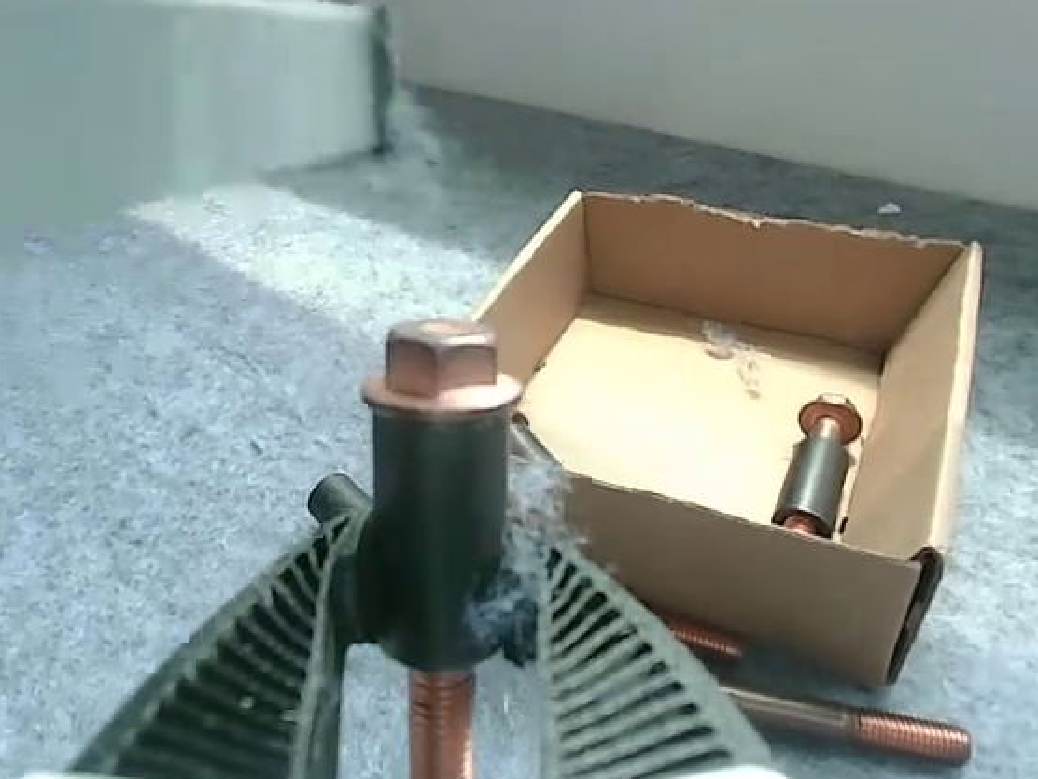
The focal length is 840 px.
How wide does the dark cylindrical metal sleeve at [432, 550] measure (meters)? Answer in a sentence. It measures about 0.018 m.
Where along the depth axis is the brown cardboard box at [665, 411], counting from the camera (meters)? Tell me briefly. 0.315 m.
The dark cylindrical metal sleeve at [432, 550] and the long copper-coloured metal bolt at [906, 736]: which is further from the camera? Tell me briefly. the long copper-coloured metal bolt
